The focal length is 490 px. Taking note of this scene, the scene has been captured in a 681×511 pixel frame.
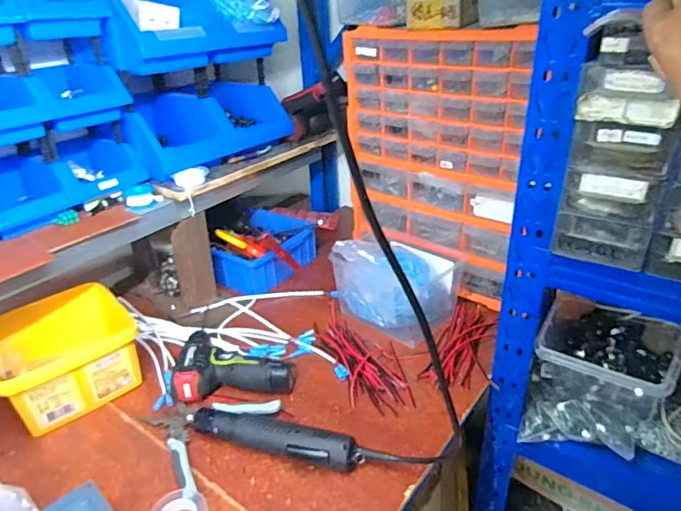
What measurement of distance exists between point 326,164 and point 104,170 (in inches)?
20.44

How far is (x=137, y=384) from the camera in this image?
739 millimetres

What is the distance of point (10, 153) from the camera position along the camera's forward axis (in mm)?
750

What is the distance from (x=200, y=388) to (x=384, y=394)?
262 mm

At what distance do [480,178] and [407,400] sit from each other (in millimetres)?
368

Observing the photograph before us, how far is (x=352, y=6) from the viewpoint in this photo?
0.870 metres

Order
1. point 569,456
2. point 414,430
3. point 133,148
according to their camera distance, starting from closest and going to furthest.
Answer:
point 414,430, point 569,456, point 133,148

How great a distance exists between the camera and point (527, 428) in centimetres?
72.7

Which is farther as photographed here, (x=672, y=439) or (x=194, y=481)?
(x=672, y=439)

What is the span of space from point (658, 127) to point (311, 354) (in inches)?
21.82

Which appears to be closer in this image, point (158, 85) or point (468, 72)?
point (468, 72)

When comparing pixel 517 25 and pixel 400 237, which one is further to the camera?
pixel 400 237

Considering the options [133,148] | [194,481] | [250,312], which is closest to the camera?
[194,481]

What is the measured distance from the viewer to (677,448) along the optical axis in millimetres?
677

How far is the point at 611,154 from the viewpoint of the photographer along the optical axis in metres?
0.532

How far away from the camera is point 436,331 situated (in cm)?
82.5

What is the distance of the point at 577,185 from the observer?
545 mm

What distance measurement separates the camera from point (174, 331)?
0.848 metres

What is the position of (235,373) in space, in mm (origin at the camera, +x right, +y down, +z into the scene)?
(-152, 171, 708)

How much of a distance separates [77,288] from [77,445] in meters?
0.253

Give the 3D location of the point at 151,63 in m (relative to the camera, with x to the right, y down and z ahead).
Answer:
(-0.281, -0.284, 0.724)

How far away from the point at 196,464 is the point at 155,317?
0.343 metres

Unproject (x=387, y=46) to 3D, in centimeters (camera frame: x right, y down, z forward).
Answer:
(7.5, -33.5, 79.6)
